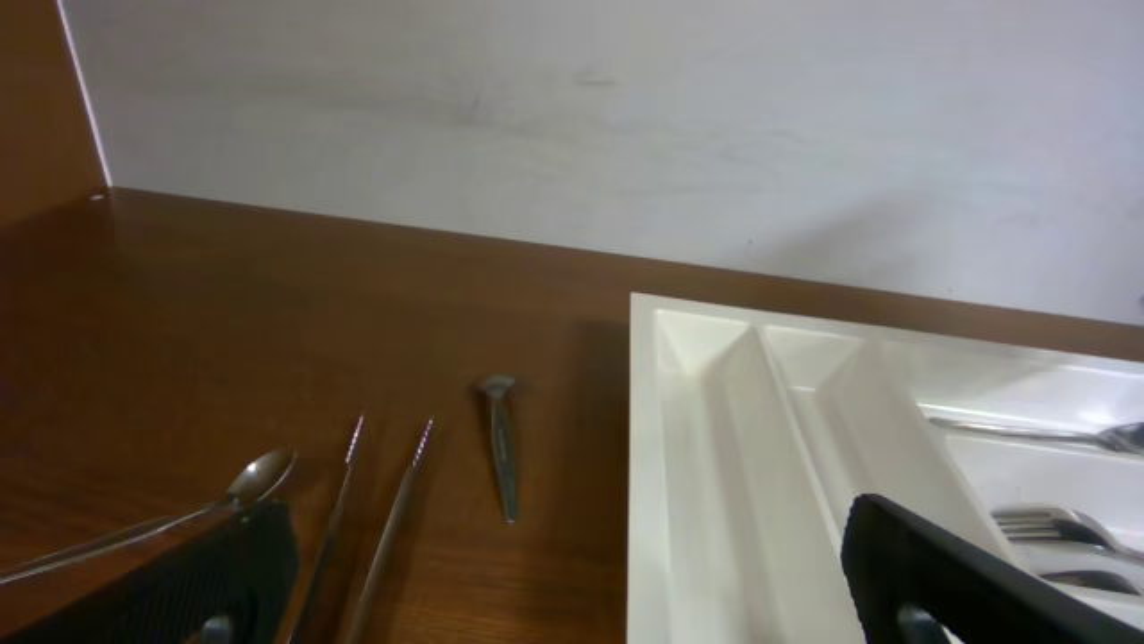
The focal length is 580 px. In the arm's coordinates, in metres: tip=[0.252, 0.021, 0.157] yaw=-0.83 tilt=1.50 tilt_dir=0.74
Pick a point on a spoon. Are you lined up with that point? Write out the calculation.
Spoon: pixel (260, 476)
Going straight down, the gripper lands: below the image
Error right in the image ~ -0.149 m
Error up in the image ~ 0.157 m
Image right, in the arm's axes = (cos(yaw), sin(yaw)) = (cos(-0.83), sin(-0.83)) = (0.675, -0.738)
Image up, in the arm's axes = (-sin(yaw), cos(yaw)) = (0.738, 0.675)
Move = error right * image right + error up * image up = -0.149 * (0.675, -0.738) + 0.157 * (0.738, 0.675) = (0.015, 0.216) m
New position = tip + move = (0.252, 0.021) + (0.015, 0.216) = (0.267, 0.237) m
Distance to move = sqrt(0.015**2 + 0.216**2) = 0.217 m
Lined up (within 0.02 m)? 0.217 >= 0.02, so no
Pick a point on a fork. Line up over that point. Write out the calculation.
Fork: pixel (1030, 521)
Going straight down, the gripper lands: below the image
Error right in the image ~ 0.287 m
Error up in the image ~ 0.170 m
Image right, in the arm's axes = (cos(yaw), sin(yaw)) = (cos(-0.83), sin(-0.83)) = (0.675, -0.738)
Image up, in the arm's axes = (-sin(yaw), cos(yaw)) = (0.738, 0.675)
Move = error right * image right + error up * image up = 0.287 * (0.675, -0.738) + 0.170 * (0.738, 0.675) = (0.319, -0.097) m
New position = tip + move = (0.252, 0.021) + (0.319, -0.097) = (0.571, -0.076) m
Distance to move = sqrt(0.319**2 + (-0.097)**2) = 0.333 m
Lined up before the move (within 0.02 m)? 0.333 >= 0.02, so no
